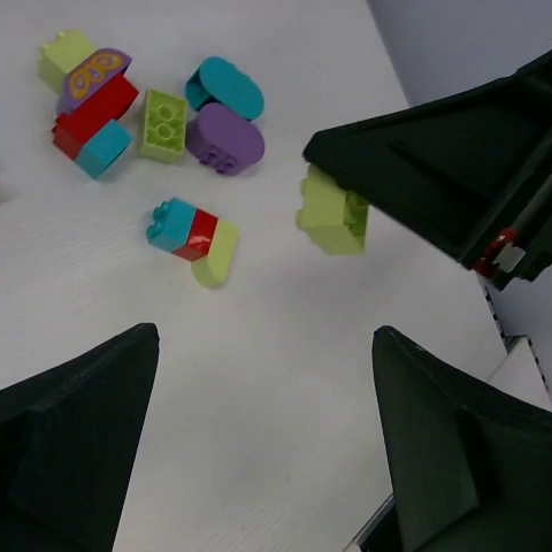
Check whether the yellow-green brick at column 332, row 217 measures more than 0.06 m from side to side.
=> no
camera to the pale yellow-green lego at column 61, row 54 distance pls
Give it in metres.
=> 0.298
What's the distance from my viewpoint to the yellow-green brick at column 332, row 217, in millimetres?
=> 188
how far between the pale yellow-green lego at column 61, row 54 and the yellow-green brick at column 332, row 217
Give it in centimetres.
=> 23.7
